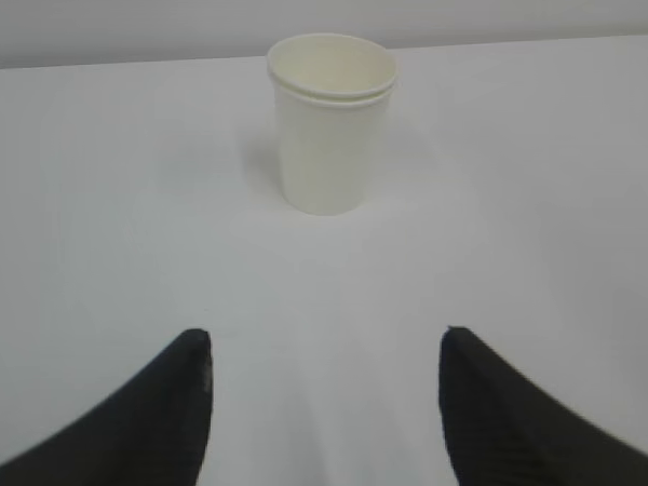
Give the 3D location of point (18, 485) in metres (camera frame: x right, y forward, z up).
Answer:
(-0.037, 0.065, -0.029)

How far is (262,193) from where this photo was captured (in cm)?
33.5

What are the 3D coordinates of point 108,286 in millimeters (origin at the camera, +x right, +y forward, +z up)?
(-109, 271, -22)

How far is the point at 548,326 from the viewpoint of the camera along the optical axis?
270 millimetres

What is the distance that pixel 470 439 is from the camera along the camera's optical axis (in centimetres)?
10.1

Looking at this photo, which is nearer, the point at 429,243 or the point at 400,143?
the point at 429,243

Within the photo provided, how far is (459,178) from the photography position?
360 mm

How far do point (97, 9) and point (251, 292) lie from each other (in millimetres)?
315

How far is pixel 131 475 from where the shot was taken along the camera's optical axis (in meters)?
0.075

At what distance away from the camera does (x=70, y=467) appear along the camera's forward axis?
0.227 ft

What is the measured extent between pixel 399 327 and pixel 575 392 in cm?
8.2

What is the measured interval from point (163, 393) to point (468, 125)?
371 millimetres

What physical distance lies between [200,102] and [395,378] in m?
0.275

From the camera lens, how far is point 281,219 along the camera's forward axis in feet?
1.044

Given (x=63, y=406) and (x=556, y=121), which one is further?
(x=556, y=121)

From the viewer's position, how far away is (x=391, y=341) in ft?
0.845

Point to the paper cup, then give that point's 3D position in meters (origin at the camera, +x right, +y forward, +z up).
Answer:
(331,121), at (0.004, 0.271, 0.063)
